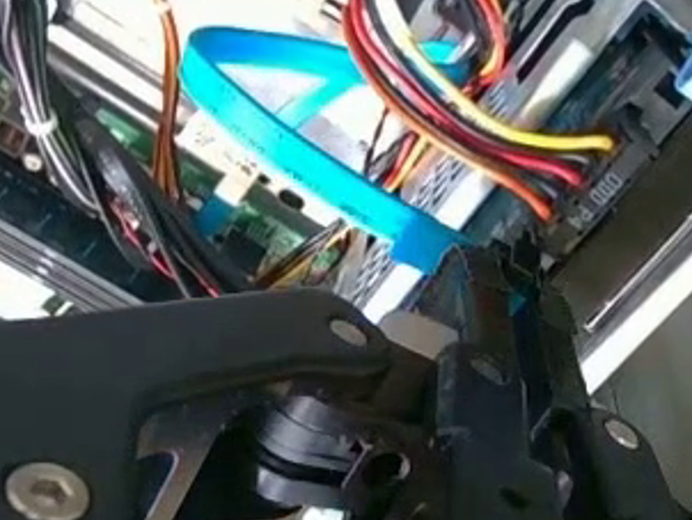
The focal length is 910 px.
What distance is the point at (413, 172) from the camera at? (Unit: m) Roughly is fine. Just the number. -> 0.23
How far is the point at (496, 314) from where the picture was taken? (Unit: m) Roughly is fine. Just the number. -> 0.13
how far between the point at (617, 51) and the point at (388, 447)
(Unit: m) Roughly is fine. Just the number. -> 0.09
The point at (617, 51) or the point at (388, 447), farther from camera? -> point at (617, 51)
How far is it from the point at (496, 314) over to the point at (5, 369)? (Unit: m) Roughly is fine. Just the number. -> 0.07
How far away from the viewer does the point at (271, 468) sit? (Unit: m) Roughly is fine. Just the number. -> 0.11
